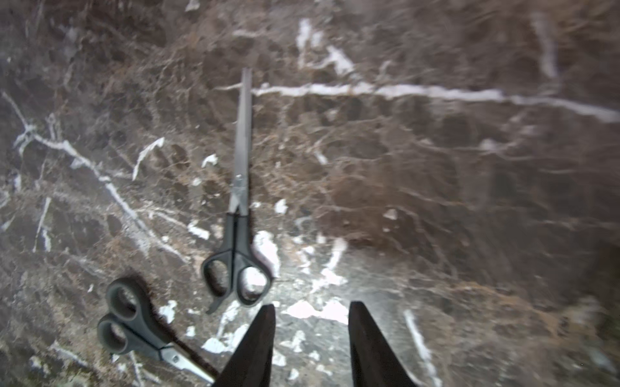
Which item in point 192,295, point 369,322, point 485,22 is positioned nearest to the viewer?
point 369,322

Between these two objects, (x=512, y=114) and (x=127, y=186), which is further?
(x=127, y=186)

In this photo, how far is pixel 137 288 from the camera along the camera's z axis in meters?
0.174

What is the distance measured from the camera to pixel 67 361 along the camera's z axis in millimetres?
204

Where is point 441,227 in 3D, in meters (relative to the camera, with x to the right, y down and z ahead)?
(0.080, 0.019, 0.129)

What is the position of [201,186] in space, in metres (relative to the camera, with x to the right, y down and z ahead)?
(-0.077, -0.005, 0.160)

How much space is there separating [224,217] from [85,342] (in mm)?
184

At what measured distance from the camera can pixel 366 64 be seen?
0.131 m

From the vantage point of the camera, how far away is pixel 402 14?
0.125 meters

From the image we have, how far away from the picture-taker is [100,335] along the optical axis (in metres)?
0.182

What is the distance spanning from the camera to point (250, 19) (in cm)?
14.4

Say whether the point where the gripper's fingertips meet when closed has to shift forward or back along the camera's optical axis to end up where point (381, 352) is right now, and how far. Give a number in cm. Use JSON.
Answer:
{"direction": "back", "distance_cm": 2.7}

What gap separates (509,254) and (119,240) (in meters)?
0.276

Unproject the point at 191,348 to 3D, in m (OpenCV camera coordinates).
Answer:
(-0.092, 0.115, 0.173)

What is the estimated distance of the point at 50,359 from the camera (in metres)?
0.209

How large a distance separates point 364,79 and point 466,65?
5.5cm

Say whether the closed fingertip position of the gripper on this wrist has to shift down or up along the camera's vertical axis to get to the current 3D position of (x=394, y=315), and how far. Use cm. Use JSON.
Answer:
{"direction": "down", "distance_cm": 2.2}

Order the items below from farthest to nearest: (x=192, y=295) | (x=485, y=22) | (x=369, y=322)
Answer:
(x=192, y=295) → (x=485, y=22) → (x=369, y=322)

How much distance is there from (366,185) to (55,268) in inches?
11.12

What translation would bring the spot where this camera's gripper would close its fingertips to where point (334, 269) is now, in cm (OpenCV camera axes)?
(1.8, -0.4, 4.9)

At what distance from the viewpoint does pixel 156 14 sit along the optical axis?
158 millimetres

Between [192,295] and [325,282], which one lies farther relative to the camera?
[192,295]

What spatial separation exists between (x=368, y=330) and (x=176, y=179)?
6.26 inches

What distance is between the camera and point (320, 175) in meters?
0.142

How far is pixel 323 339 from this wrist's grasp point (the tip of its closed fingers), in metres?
0.070

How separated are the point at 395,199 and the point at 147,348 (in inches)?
8.48
